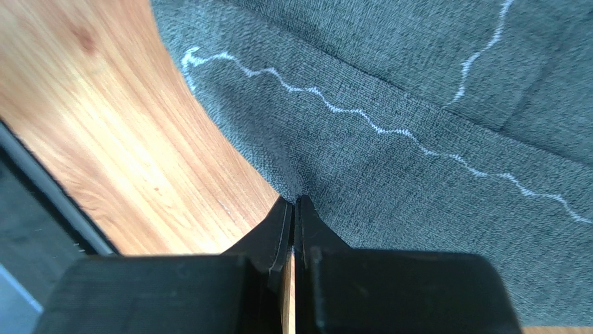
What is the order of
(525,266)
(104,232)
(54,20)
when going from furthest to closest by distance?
(104,232) → (54,20) → (525,266)

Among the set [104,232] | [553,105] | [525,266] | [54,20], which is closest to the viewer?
[553,105]

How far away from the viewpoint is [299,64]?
5.09 inches

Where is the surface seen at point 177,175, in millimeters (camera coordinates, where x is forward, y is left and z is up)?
(197, 76, -6)

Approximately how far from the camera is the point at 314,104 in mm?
136

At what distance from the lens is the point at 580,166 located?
122mm

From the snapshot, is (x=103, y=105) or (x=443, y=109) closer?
(x=443, y=109)

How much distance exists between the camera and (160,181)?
0.204 metres

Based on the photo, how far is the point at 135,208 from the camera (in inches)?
8.72

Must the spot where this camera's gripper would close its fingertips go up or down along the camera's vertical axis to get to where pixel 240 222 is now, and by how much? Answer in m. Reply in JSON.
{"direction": "down", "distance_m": 0.020}

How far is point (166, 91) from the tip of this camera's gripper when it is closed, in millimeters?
99

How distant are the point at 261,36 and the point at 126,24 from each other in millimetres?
97

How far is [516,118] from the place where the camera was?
125 mm

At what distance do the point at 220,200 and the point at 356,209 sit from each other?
0.090 m

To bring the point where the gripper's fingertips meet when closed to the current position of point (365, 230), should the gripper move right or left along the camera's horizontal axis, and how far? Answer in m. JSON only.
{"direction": "right", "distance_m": 0.039}

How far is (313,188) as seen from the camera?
0.149 m

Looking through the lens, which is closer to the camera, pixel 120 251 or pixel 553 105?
pixel 553 105

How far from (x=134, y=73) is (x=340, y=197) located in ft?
0.463

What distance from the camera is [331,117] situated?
138mm

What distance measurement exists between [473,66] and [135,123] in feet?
0.623

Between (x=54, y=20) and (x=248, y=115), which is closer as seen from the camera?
(x=248, y=115)

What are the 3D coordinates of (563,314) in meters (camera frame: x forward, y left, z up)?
(0.143, -0.130, -0.072)

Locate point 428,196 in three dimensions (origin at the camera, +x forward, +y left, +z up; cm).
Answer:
(14.2, -6.5, -1.5)

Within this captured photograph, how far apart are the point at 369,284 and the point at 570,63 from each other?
0.138m

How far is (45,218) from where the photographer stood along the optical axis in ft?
0.847

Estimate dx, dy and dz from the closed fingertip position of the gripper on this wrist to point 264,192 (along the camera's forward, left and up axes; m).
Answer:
(0.032, 0.016, 0.001)
